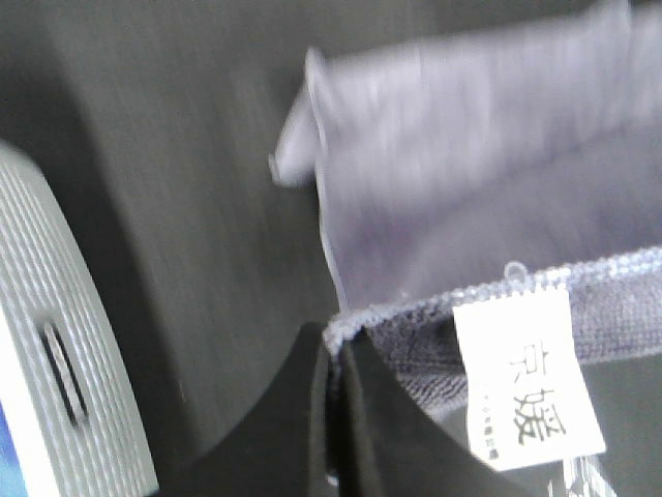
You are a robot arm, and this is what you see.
<question>Which is nearest the camera out of the surface at 63,466 and the surface at 98,46?</question>
<answer>the surface at 63,466</answer>
<question>Depth of the surface at 64,98 minus depth of the surface at 338,403?</question>
<answer>around 10.4 inches</answer>
<question>Estimate the distance that separates the surface at 338,403 and the surface at 64,98.</question>
<answer>around 13.6 inches</answer>
<question>Give the depth of the surface at 245,409 relative to the camera.</question>
<answer>around 14.1 inches</answer>
